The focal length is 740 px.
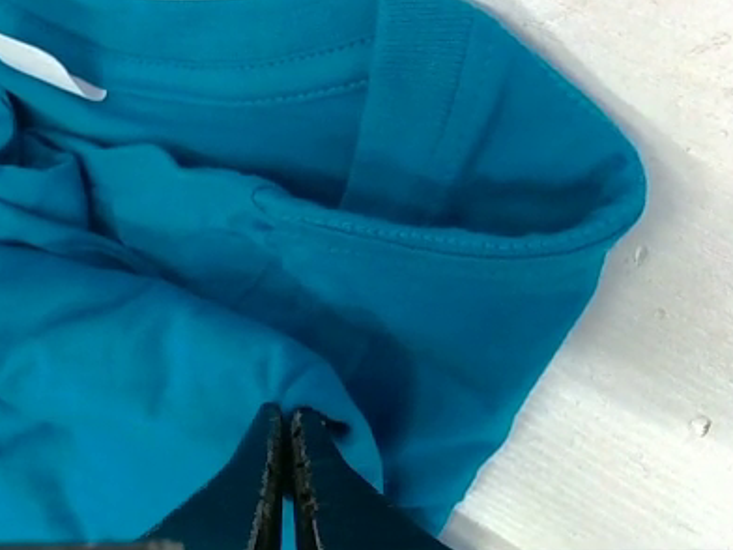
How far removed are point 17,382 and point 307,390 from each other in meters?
0.075

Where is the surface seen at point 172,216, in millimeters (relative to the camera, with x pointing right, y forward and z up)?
(-46, 172, 14)

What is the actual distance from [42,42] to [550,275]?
5.06 inches

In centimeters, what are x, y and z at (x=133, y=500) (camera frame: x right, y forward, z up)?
(-6.2, 18.9, -6.0)

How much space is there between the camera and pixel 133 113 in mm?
171

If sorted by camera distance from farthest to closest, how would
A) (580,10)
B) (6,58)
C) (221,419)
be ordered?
1. (6,58)
2. (221,419)
3. (580,10)

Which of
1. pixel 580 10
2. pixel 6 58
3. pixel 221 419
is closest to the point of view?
pixel 580 10

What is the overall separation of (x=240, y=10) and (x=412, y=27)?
0.040 meters

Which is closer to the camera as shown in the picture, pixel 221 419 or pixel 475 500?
pixel 221 419

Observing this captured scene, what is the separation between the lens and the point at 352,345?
0.163 m

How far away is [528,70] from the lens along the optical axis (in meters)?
0.135

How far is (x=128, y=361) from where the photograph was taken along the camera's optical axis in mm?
163

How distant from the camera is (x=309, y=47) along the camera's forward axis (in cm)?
15.0

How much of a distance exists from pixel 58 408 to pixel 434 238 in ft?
0.324

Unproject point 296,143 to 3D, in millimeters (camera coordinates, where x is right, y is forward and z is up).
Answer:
(-15, 160, 28)

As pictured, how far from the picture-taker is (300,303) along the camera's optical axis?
6.47 inches

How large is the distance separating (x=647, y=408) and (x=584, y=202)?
5.2 centimetres

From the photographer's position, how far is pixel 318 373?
0.497 feet

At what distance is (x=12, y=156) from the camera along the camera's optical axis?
18.0 centimetres

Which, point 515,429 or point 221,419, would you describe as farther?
point 515,429

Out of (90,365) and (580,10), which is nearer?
(580,10)

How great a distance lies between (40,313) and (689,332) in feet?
0.470

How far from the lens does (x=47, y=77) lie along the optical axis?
0.572 ft
